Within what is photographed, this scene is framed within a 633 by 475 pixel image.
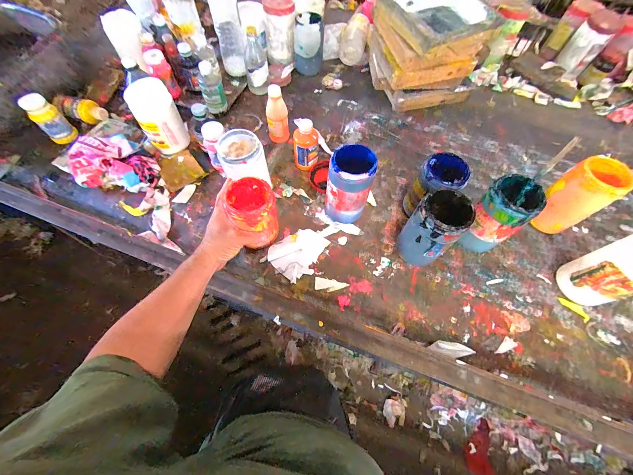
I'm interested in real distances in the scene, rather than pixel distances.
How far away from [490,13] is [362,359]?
139.5 centimetres

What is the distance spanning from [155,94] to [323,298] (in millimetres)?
604

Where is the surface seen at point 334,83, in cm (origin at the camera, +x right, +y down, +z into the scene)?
(6.0, -52.6, 91.3)

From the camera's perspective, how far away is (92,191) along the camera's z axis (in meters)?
0.708

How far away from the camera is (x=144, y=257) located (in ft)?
1.987

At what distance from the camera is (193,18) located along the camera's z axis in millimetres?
801

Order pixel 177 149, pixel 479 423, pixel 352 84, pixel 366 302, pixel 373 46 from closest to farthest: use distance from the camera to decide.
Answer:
pixel 366 302, pixel 177 149, pixel 373 46, pixel 352 84, pixel 479 423

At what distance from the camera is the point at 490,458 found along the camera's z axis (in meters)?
1.240

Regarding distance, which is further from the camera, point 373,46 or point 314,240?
point 373,46

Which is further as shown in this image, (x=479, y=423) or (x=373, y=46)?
(x=479, y=423)

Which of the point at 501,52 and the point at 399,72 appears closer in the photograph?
the point at 399,72

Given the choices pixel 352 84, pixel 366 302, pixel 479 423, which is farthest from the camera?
pixel 479 423

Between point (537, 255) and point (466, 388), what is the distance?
1.173 ft

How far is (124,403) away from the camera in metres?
0.272

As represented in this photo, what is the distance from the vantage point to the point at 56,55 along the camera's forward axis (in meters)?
0.737

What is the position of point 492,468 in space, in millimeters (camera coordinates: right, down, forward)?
(808, 1065, 1231)

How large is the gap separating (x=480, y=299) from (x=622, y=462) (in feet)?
5.052

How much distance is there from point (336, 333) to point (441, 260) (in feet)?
0.953

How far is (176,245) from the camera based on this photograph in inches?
25.13

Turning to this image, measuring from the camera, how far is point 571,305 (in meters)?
0.573

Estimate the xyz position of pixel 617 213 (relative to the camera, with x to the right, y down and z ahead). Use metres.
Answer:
(0.775, -0.061, 0.690)

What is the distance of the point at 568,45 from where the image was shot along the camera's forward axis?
0.915m

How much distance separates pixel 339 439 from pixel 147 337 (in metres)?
0.306
